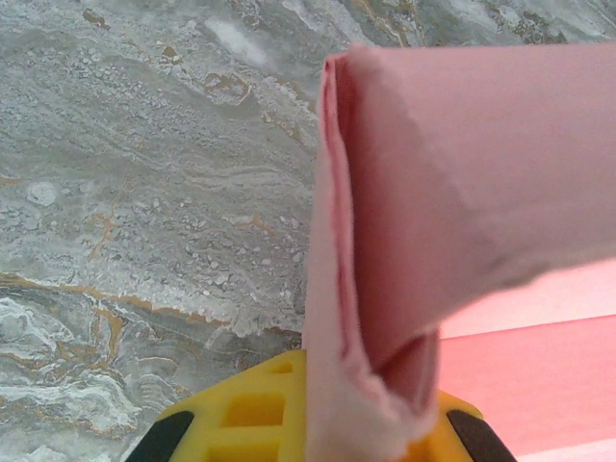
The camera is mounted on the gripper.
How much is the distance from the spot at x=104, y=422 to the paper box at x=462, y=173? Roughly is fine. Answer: approx 17 centimetres
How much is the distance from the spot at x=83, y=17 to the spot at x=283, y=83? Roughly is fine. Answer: approx 9 centimetres
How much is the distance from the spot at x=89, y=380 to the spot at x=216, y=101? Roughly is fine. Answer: approx 14 centimetres
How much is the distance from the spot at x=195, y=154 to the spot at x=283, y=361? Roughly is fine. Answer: approx 13 centimetres
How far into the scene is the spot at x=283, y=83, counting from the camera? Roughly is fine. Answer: 20 centimetres from the camera.
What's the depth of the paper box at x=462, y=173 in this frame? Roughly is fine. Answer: Close to 7 centimetres.
